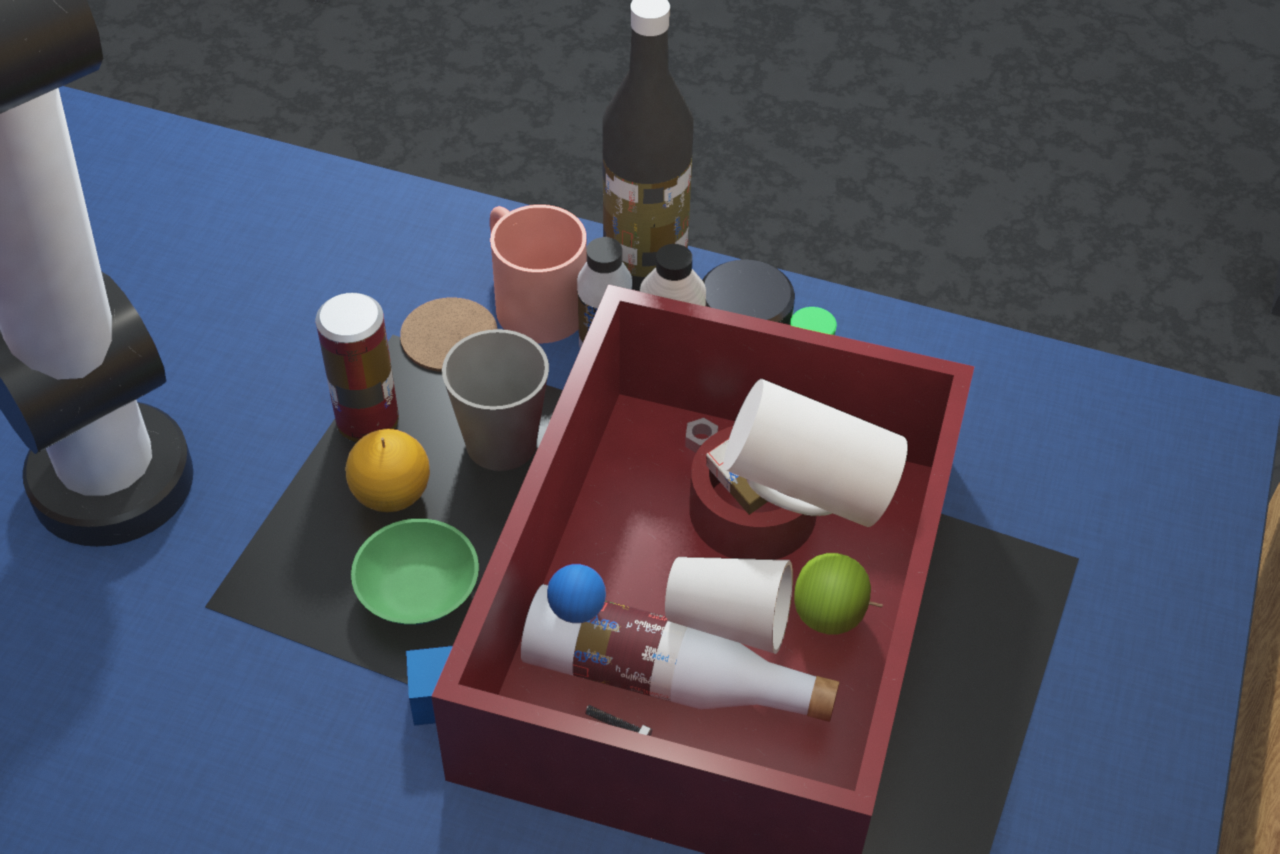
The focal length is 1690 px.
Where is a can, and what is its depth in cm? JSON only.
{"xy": [357, 365], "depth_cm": 134.0}
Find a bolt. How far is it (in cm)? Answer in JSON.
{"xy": [616, 721], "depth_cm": 124.3}
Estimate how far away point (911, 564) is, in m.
1.204
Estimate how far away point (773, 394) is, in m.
1.219
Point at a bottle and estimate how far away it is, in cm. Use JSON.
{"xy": [647, 149], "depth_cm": 138.0}
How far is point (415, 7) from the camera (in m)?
3.156
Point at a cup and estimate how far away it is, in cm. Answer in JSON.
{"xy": [497, 382], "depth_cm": 141.1}
